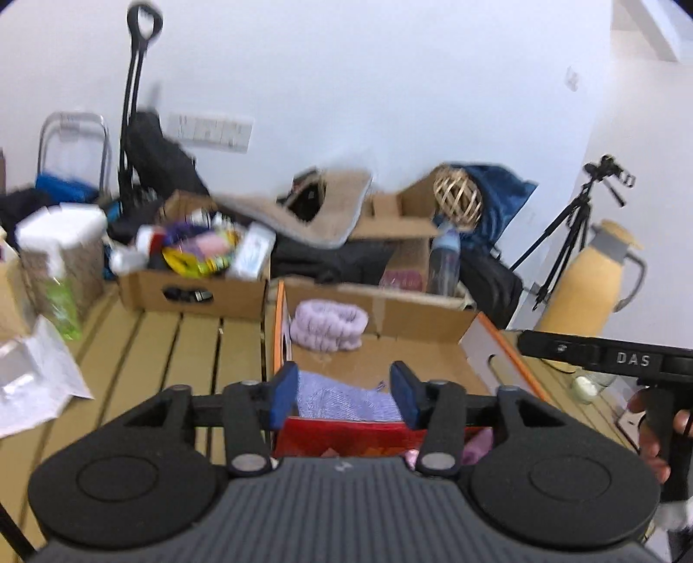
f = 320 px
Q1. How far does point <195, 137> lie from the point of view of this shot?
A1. approximately 31.3 in

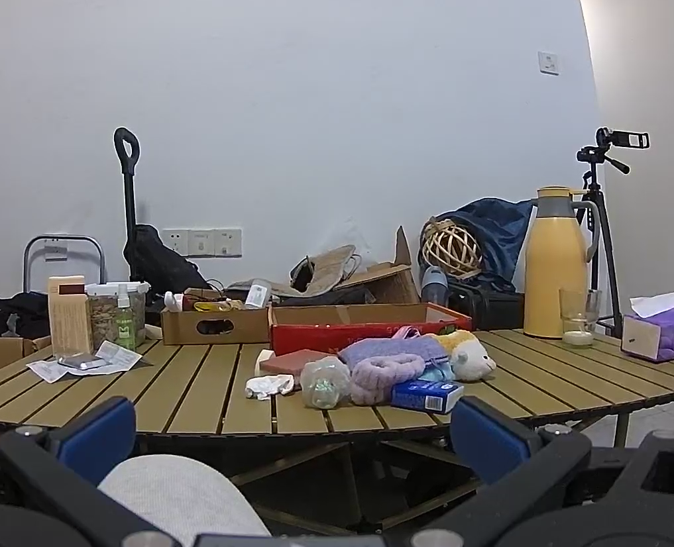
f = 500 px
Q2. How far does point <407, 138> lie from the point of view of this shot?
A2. approximately 62.2 in

